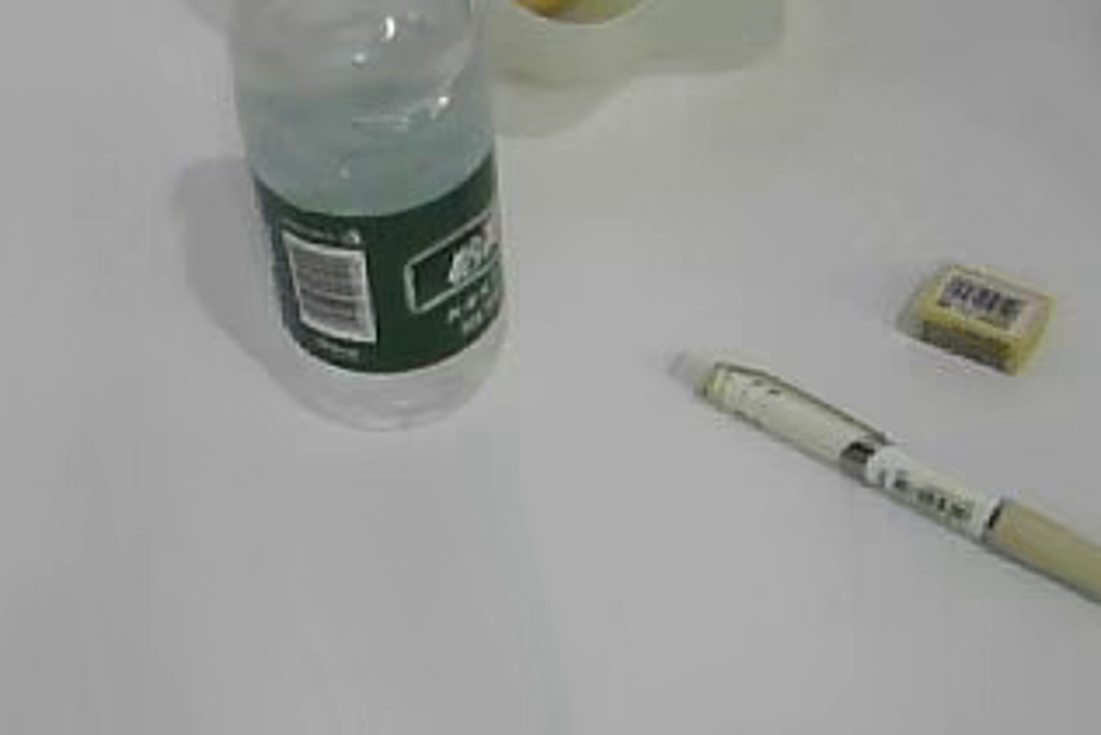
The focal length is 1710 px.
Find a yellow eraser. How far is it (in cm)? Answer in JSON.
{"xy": [973, 315], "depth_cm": 45.6}
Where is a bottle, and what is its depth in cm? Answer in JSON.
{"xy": [360, 71], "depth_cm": 36.8}
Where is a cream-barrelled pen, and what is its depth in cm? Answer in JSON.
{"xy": [754, 395], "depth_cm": 44.9}
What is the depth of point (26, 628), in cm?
42.2
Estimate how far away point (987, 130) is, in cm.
51.3
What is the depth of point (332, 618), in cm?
42.0
